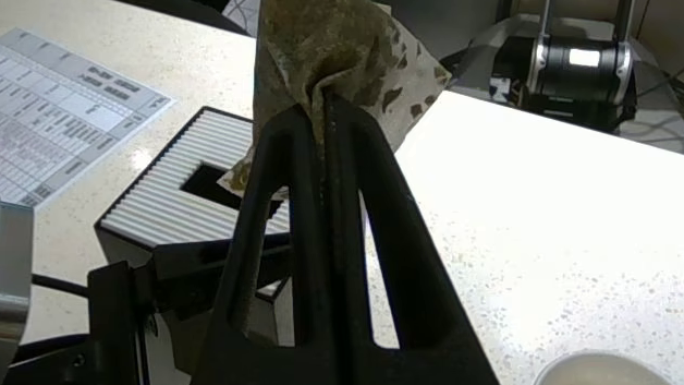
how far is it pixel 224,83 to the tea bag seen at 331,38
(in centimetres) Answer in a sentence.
That's roughly 69.2 cm.
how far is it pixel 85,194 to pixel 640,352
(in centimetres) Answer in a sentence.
That's roughly 50.1 cm.
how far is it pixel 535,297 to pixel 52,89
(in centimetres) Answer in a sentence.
That's roughly 56.8 cm.
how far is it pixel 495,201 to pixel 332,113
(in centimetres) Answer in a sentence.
That's roughly 54.7 cm.
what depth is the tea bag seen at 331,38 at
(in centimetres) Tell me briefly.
12.2 cm.
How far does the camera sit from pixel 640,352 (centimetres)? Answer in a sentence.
I'd say 54.9 cm.
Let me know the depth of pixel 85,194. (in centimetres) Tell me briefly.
Close to 67.2 cm.
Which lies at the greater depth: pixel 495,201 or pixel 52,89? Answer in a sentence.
It would be pixel 52,89.
